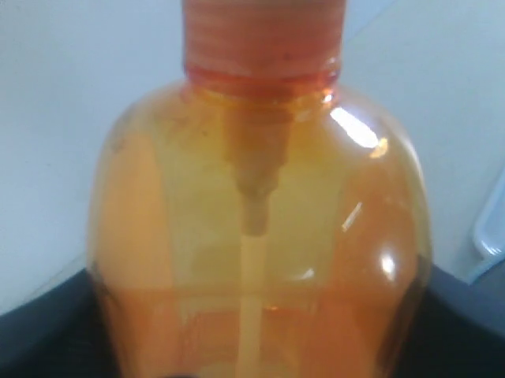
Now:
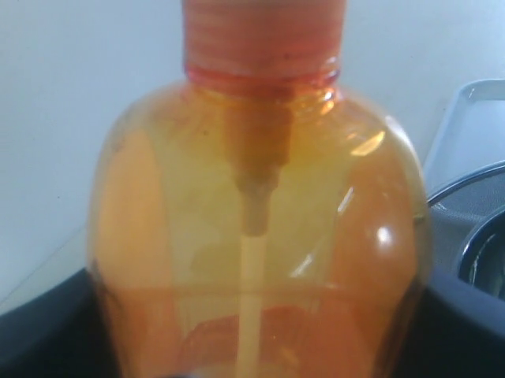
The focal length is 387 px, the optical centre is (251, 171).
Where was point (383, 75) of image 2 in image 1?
[449, 97]
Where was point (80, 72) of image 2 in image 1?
[153, 69]
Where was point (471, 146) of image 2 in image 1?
out of view
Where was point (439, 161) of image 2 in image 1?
[502, 204]
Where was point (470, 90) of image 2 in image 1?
out of view
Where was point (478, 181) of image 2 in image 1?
out of view
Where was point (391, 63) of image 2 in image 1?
[458, 85]
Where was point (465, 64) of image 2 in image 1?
out of view
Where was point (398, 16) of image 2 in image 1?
[469, 32]
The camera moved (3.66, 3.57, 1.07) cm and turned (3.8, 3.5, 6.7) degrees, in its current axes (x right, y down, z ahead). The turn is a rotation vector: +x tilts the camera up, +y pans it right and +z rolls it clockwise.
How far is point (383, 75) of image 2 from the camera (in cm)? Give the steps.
Same point in image 1: (449, 97)
Lens distortion: small
Without the rotation = (449, 97) rotated by (-3.8, -3.5, -6.7) degrees = (410, 105)
Shift in y = 105 − 75 = 30 px
Pixels from centre = 105 − 171 = -66 px
Depth = (focal length × move down − pixels from centre × move ahead) / shift = (387 × 3.57 − (-66) × 1.07) / 30 = (1381.59 − (-70.62)) / 30 = 1452.21 / 30 = 48.4 cm
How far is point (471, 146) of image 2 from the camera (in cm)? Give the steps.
Same point in image 1: out of view, so can't triangulate
Depth ≈ 34.6 cm
